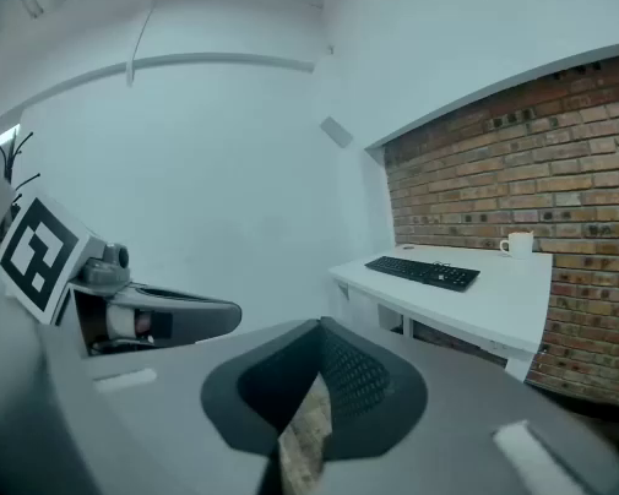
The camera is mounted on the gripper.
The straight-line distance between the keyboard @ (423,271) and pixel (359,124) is 38.9 in.
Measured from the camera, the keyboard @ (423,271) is 22.5 in away.
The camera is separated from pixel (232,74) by 33.8 in.
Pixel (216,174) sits 35.8 in from the camera.
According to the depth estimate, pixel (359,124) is 40.3 in from the camera.
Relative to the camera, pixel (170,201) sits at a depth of 33.0 in.
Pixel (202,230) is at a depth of 35.9 in.
